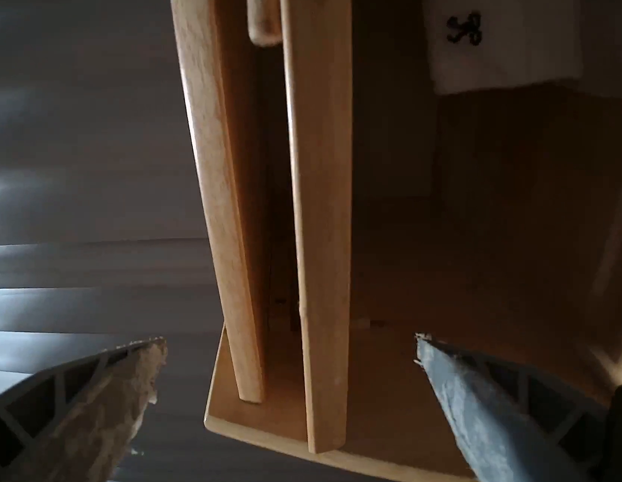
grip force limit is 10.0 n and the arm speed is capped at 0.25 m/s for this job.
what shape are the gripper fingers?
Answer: they're wedge-shaped, tapering towards the tips.
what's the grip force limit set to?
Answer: 10.0 n
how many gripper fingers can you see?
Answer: there are two gripper fingers in view.
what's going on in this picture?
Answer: a gripper with two worn fingers is in front of a piece of wooden furniture, with a white cloth with a dark mark on it inside and grey slats off to the left.
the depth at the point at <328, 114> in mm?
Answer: 95
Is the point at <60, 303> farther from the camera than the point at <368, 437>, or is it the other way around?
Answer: point at <60, 303>
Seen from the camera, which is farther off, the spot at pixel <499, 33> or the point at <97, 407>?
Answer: spot at pixel <499, 33>
